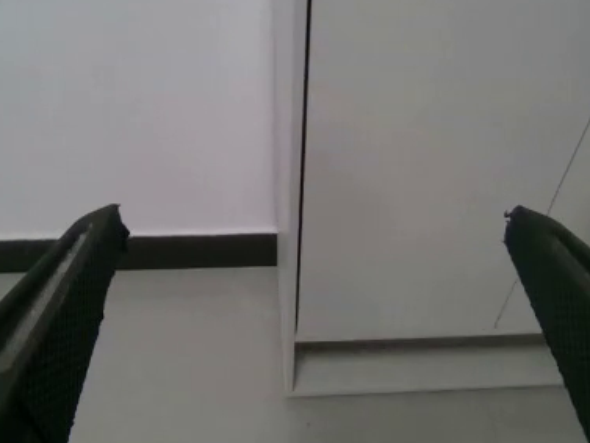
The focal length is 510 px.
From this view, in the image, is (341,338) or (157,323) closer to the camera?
(341,338)

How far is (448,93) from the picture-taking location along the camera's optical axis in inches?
14.91

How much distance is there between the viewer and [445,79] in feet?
1.220

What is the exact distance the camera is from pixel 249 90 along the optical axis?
61.3 centimetres

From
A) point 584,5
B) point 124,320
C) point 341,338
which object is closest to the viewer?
point 584,5

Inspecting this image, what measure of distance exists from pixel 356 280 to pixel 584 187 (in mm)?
216

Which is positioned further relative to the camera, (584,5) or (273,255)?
(273,255)

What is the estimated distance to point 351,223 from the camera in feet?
1.455

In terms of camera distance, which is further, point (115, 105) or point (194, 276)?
point (194, 276)

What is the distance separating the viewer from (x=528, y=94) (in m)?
0.386

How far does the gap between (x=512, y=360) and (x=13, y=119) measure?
2.322 feet

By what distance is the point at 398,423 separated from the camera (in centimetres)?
60.4

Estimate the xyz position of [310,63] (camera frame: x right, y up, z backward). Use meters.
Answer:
(0.010, 0.109, -0.352)

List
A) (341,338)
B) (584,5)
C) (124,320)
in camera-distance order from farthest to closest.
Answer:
(124,320)
(341,338)
(584,5)

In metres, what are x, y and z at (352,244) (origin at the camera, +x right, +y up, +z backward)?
(0.051, -0.022, -0.459)

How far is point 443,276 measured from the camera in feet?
1.636

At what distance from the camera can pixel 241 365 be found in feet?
2.122

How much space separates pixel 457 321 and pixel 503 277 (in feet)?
0.241

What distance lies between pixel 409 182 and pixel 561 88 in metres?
0.130

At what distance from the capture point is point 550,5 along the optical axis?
0.349 metres

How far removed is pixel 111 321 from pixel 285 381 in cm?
26.2

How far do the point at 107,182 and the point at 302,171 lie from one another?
372 millimetres

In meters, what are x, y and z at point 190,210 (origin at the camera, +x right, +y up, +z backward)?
(-0.151, 0.015, -0.711)
